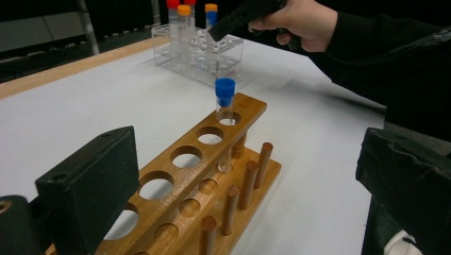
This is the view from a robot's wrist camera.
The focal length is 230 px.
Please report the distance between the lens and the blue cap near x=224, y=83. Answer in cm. 18.3 centimeters
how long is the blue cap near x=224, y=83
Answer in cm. 2.3 centimeters
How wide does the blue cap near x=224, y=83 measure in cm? 1.4 centimeters
